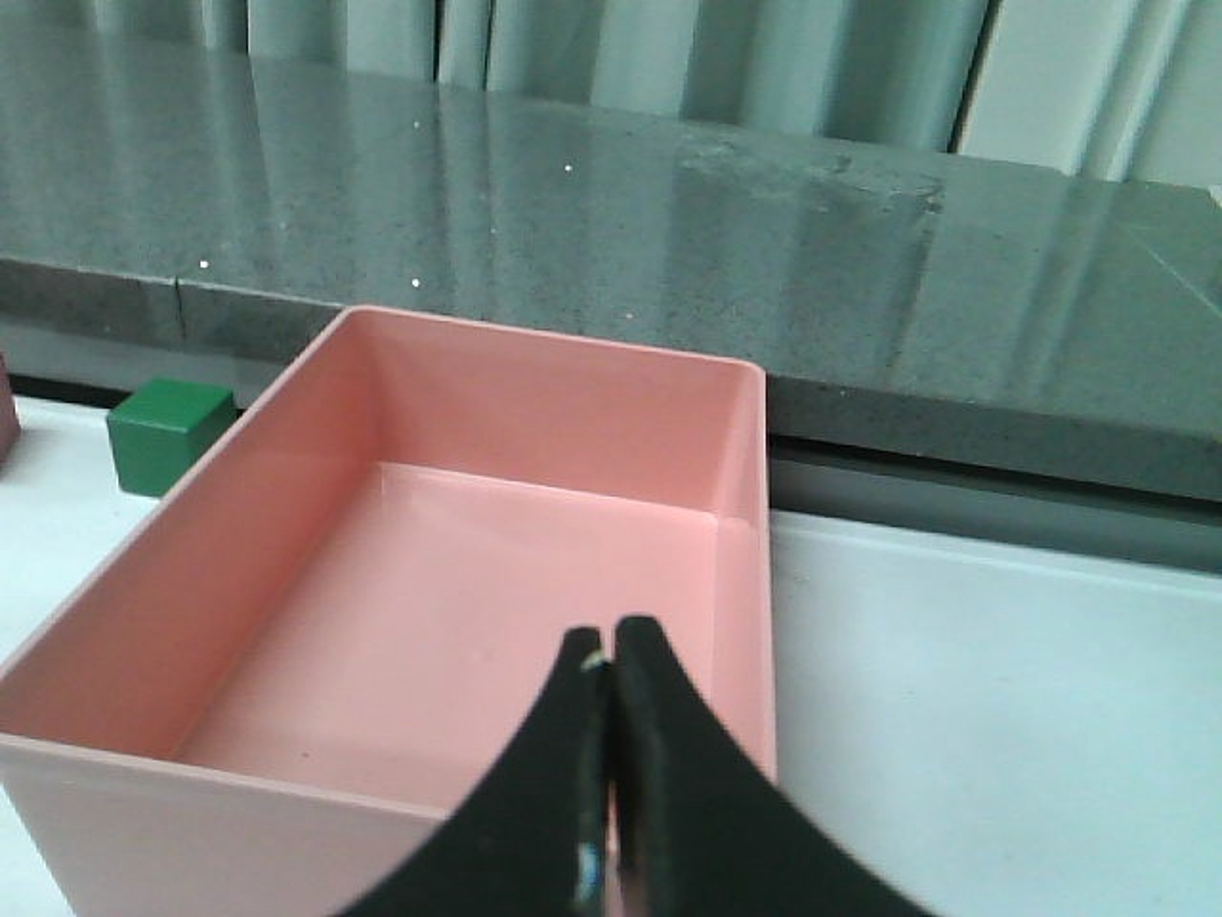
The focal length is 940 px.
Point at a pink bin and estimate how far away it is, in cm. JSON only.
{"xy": [302, 660], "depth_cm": 43.3}
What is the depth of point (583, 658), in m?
0.101
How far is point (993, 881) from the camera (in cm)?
37.7
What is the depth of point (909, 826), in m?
0.396
